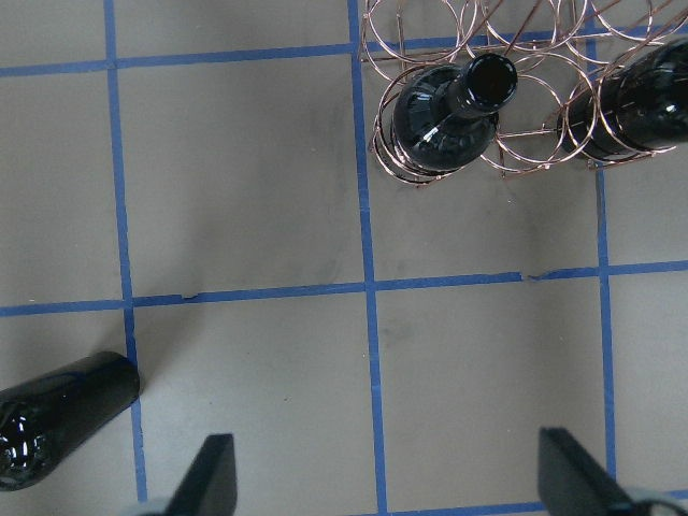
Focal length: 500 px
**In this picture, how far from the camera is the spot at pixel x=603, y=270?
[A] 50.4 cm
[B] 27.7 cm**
A

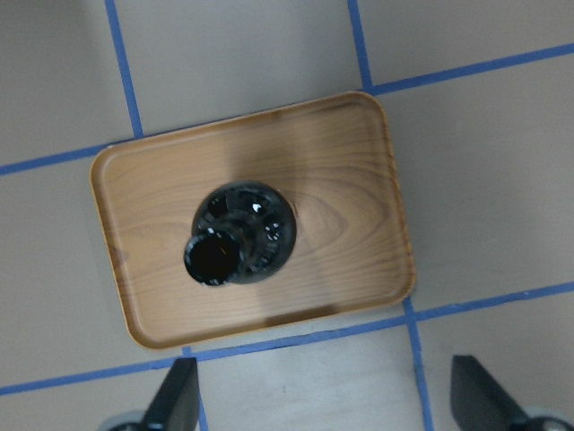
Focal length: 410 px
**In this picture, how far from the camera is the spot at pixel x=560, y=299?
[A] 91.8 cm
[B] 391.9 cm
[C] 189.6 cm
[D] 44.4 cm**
D

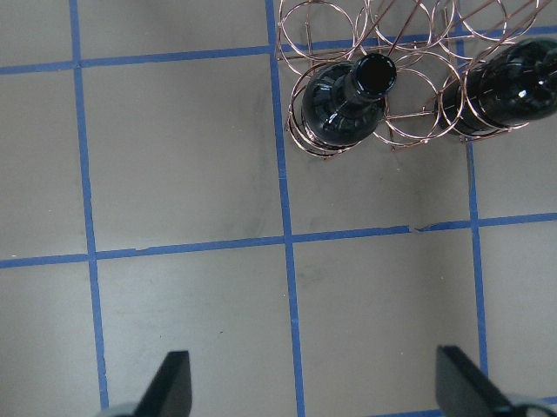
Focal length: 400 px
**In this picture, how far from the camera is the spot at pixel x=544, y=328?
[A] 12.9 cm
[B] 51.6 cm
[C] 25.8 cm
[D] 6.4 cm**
B

